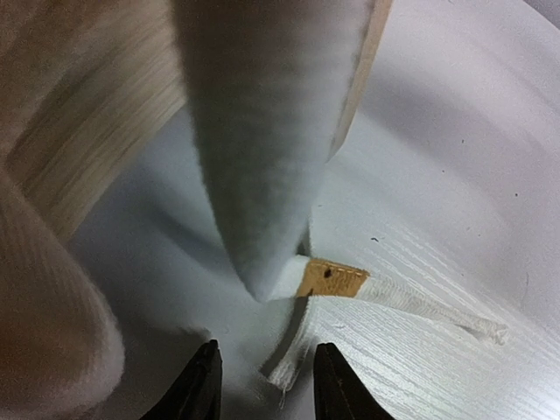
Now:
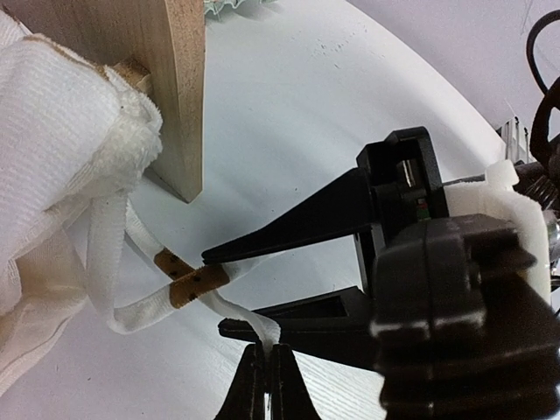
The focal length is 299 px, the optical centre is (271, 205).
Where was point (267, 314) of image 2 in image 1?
moved
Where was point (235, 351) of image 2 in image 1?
[412, 398]
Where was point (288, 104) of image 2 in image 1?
[417, 37]
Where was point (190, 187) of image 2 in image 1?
[338, 126]
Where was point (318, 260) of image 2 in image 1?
[507, 240]
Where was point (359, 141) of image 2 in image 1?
[506, 82]
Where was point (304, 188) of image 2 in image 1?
[470, 139]
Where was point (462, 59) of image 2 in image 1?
out of view
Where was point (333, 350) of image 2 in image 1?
moved
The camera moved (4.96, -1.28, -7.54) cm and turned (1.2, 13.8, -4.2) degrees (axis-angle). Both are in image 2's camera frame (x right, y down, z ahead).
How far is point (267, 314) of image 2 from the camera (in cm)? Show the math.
Same point in image 1: it moved, so can't triangulate
Depth ≈ 14.3 cm
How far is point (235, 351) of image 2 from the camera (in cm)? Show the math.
Same point in image 1: (412, 398)
Lens distortion: too large to triangulate
Depth ≈ 17.5 cm
